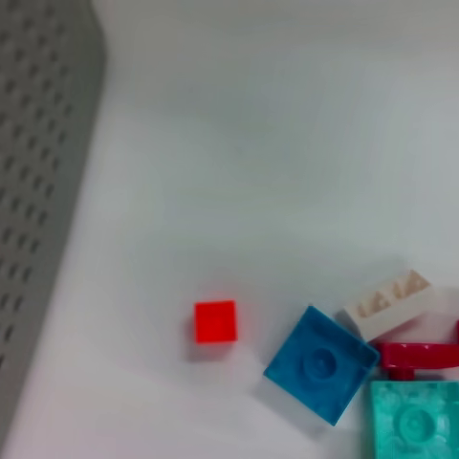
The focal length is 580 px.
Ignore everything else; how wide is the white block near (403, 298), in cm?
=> Maybe 1.7 centimeters.
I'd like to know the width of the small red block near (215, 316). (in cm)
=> 1.6 centimeters, roughly.
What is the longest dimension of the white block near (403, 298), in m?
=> close to 0.030 meters
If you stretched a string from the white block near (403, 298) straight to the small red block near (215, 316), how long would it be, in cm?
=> I'd say 7.0 centimeters.
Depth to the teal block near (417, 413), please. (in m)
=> Close to 0.213 meters.
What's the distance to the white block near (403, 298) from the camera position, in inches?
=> It's roughly 8.5 inches from the lens.
